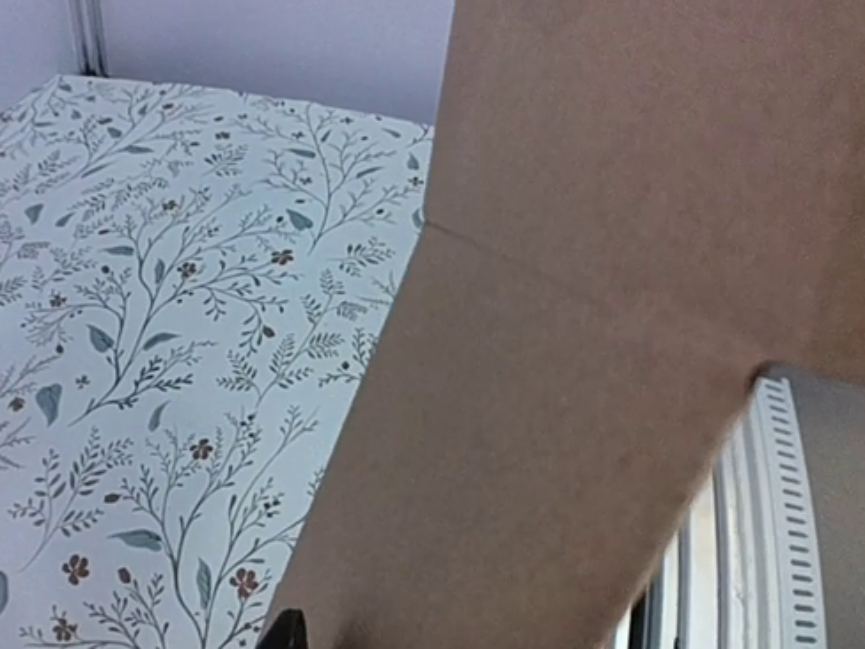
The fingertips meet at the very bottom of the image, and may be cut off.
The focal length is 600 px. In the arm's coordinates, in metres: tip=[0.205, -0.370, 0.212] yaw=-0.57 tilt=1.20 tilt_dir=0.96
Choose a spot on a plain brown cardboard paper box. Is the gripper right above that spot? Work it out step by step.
Plain brown cardboard paper box: at (697, 169)
Going straight down, the gripper lands at: (392, 640)
Offset right in the image ≈ 0.015 m
Offset up in the image ≈ 0.011 m
Image right, in the arm's axes = (cos(yaw), sin(yaw)) = (cos(-0.57), sin(-0.57)) = (0.842, -0.540)
Image up, in the arm's axes = (-sin(yaw), cos(yaw)) = (0.540, 0.842)
Move = offset right * image right + offset up * image up = 0.015 * (0.842, -0.540) + 0.011 * (0.540, 0.842) = (0.019, 0.001) m
Target = tip + move = (0.205, -0.370) + (0.019, 0.001) = (0.224, -0.369) m
Distance to move = sqrt(0.019^2 + 0.001^2) = 0.019 m
Lined up (within 0.02 m)? 0.019 < 0.02, so yes
